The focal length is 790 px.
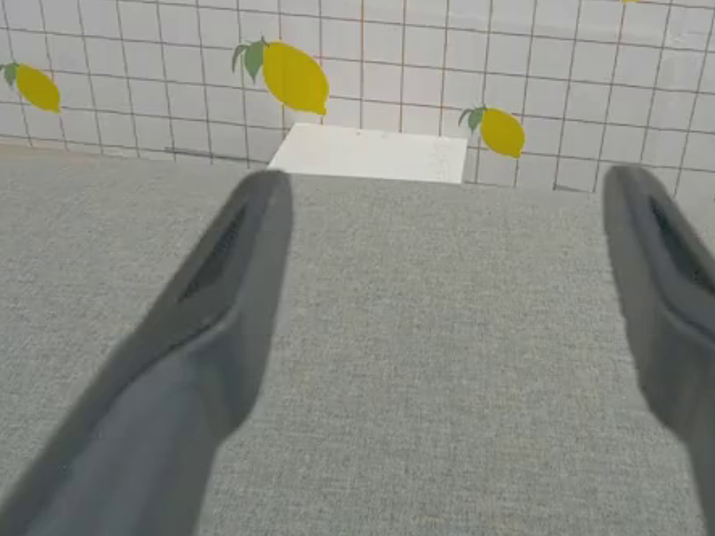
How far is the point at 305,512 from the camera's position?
0.264 meters

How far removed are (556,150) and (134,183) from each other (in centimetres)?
61.6

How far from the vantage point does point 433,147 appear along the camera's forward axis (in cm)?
93.2

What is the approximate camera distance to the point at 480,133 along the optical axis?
940mm

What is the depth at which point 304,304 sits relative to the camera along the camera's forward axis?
0.347 m

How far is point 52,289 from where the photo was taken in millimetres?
361

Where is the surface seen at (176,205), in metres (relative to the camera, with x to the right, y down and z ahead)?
(-0.095, -0.034, 0.422)

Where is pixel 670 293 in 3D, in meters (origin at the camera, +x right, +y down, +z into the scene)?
(0.034, 0.003, 0.084)

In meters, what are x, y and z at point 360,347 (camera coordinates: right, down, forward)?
(0.002, 0.031, 0.323)

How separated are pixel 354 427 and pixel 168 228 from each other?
0.165 metres

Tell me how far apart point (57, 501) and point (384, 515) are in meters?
0.204

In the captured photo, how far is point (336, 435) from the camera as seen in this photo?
0.946 ft

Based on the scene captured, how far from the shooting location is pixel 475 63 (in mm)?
888

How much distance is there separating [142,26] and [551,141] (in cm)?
51.2

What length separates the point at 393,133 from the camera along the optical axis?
0.960 m

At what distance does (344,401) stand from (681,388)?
224 mm

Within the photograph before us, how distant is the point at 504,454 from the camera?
27.9 centimetres

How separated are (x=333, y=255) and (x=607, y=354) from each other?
13.3 centimetres
